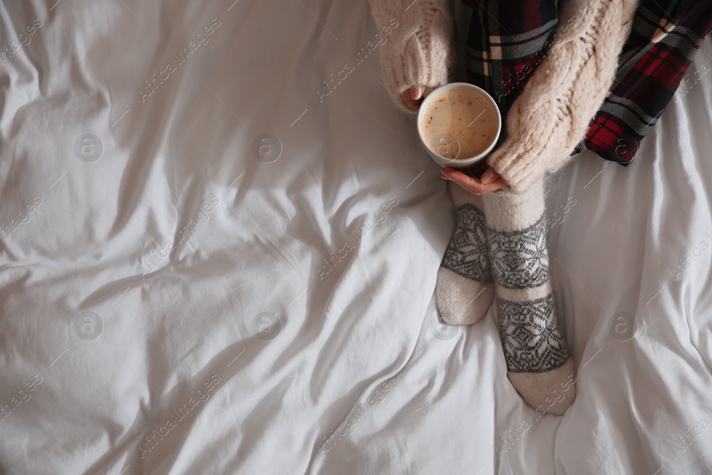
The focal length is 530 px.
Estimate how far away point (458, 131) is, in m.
0.571
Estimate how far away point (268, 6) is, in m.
0.753
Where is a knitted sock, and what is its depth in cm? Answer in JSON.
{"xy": [527, 300], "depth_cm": 69.8}
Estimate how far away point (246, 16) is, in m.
0.757
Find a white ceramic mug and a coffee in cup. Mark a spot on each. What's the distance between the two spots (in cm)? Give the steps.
White ceramic mug: pixel (459, 160), depth ≈ 54.9 cm
Coffee in cup: pixel (459, 124), depth ≈ 57.1 cm
Gap in the image plane ≈ 4.2 cm
Depth gap = 57.1 - 54.9 = 2.2 cm
Total distance = sqrt(gap in the image plane^2 + depth gap^2) = sqrt(4.2^2 + 2.2^2) = 4.7 cm
